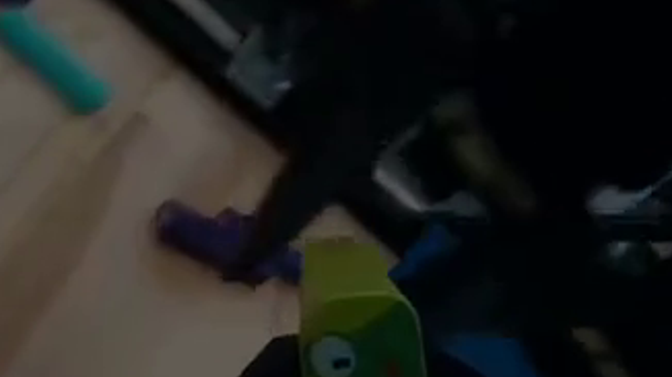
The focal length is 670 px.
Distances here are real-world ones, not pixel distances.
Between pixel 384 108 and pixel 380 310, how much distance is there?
0.090 m

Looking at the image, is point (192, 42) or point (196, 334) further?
point (192, 42)

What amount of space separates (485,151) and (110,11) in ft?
1.438

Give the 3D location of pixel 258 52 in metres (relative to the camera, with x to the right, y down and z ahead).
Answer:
(-0.076, -0.131, 0.662)

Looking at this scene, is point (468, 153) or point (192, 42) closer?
point (468, 153)

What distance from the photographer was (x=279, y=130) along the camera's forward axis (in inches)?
23.68

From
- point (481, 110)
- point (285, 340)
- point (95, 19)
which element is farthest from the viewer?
point (95, 19)

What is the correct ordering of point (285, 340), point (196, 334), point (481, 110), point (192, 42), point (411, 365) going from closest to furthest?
point (411, 365) → point (285, 340) → point (481, 110) → point (196, 334) → point (192, 42)

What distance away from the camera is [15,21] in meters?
0.394

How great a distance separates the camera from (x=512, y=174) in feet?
0.613

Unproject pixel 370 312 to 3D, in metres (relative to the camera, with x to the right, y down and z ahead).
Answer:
(0.004, 0.015, 0.081)

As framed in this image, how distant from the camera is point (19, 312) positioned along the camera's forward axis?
260 mm

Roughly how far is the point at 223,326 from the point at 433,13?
0.241m

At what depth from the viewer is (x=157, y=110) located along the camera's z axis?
1.578 ft

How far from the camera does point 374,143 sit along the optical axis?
162 millimetres

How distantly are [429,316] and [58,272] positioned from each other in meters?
0.197

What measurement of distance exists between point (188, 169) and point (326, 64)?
11.11 inches

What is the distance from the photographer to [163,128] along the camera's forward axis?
1.537ft

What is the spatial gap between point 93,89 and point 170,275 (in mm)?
132

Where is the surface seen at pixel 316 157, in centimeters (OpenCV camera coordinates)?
(-0.5, -0.7, 16.0)

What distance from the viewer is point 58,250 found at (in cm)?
30.4

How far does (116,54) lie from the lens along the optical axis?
0.494m

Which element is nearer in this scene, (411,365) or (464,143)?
(411,365)
